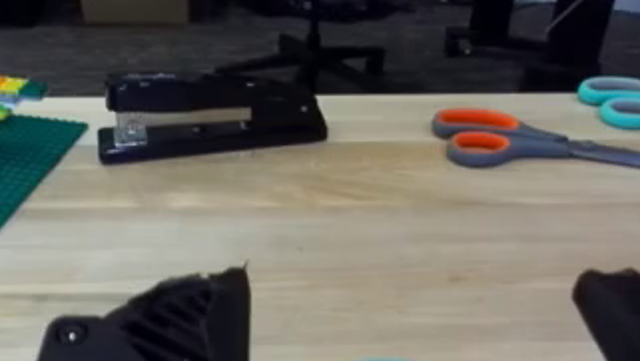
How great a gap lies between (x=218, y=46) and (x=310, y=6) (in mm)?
842

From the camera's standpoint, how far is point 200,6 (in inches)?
133.21

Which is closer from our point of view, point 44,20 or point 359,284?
point 359,284

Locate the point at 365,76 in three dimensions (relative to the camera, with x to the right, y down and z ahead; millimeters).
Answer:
(156, -363, 2624)

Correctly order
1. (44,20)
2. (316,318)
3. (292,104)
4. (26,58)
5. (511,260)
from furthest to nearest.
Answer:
(44,20) → (26,58) → (292,104) → (511,260) → (316,318)

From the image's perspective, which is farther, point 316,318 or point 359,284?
point 359,284

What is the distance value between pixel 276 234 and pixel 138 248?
0.306 ft

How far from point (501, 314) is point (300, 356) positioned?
0.411 ft

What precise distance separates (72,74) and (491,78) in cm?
158.9

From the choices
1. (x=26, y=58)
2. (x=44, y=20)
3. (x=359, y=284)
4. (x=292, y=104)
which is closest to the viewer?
(x=359, y=284)

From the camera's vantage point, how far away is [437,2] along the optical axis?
3.503m

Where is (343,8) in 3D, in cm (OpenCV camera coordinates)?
(6.8, -52.4, 229.3)

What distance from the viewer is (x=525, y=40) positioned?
2959 mm

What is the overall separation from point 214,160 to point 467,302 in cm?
23.1

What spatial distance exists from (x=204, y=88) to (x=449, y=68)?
2393 millimetres

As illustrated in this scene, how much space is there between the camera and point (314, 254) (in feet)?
1.561

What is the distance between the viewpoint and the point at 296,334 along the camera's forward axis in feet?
1.356

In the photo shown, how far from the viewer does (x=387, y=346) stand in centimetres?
40.9

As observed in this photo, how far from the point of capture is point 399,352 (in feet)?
1.334

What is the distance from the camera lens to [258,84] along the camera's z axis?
601 mm

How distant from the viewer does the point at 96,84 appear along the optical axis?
2698mm

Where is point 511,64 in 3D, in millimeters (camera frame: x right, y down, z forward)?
(733, -442, 2941)

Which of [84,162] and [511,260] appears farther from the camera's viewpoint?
[84,162]
